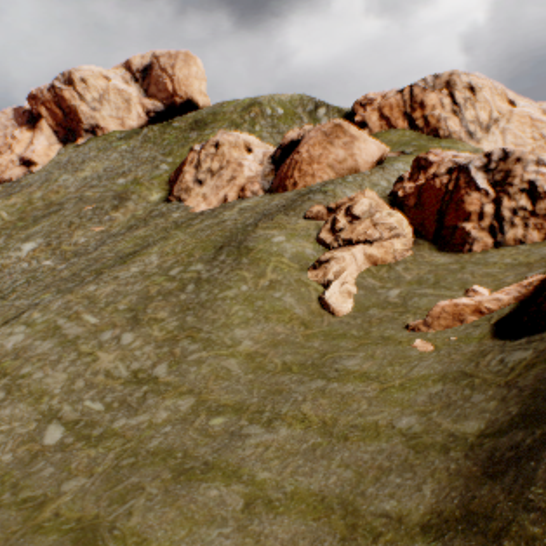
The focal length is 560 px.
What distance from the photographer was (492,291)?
78.4 ft

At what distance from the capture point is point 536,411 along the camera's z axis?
12141 millimetres

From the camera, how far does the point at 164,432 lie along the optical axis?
18.6 meters

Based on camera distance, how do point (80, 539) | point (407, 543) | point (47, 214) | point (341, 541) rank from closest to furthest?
point (407, 543) < point (341, 541) < point (80, 539) < point (47, 214)

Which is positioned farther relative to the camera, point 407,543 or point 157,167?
point 157,167

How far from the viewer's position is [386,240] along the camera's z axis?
30.5 meters

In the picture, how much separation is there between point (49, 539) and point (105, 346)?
12.6 m

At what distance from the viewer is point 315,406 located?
57.3ft

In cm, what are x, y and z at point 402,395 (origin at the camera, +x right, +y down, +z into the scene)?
(396, 377, 1660)

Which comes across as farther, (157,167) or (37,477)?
(157,167)

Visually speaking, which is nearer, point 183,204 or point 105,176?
point 183,204

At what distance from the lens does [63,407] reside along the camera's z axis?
22.1 metres

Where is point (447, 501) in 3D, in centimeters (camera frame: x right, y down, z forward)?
(354, 464, 1080)

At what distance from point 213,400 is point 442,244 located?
59.8ft

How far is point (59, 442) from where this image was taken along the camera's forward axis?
1976cm

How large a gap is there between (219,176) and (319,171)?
1267 cm

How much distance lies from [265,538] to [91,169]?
2563 inches

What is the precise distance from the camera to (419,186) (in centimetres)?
3542

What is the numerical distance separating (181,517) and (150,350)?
12491 millimetres

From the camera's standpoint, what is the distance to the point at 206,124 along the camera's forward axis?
75.2 meters

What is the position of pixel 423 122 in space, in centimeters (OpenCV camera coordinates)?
(1622, -1595, 6075)

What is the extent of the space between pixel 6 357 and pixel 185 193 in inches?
1128

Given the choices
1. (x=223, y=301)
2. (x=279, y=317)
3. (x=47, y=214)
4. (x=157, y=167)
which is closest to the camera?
(x=279, y=317)
